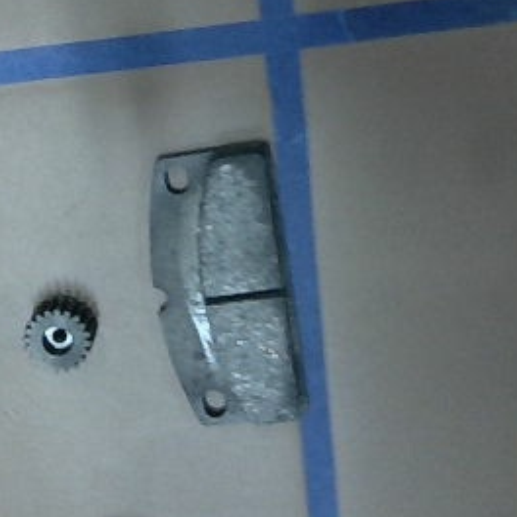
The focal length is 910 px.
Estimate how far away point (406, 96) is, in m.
0.27
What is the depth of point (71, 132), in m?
0.28
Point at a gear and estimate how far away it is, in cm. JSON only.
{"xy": [61, 329], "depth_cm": 28.7}
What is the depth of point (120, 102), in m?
0.27
